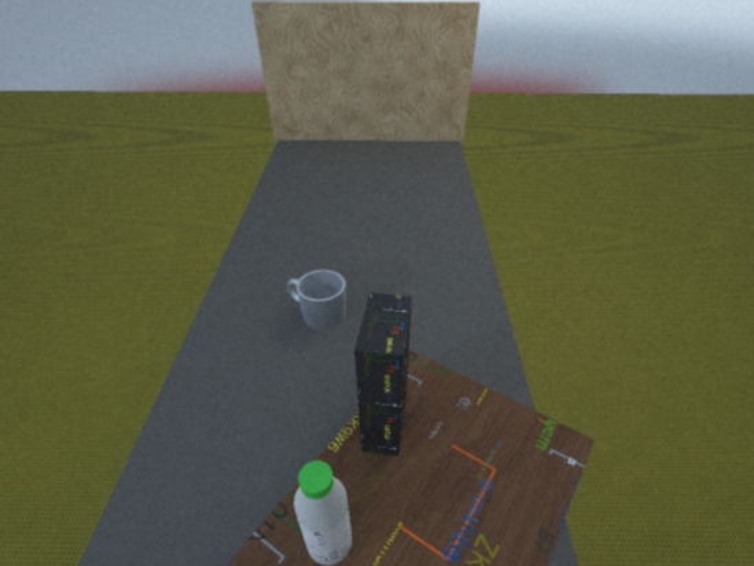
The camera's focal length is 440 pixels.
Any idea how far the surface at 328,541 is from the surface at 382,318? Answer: 22.9 centimetres.
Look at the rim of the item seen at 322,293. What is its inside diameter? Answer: 7.2 centimetres.
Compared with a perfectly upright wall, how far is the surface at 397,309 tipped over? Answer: 90 degrees.
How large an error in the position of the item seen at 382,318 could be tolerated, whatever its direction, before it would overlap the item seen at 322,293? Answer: 15.3 centimetres.
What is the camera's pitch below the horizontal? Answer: 39 degrees.
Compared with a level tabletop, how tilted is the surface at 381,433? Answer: 90 degrees.
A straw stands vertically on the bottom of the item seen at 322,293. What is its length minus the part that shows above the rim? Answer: 5.8 centimetres.
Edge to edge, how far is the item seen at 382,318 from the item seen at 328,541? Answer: 8.9 centimetres.
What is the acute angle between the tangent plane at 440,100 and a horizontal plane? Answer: 90 degrees.
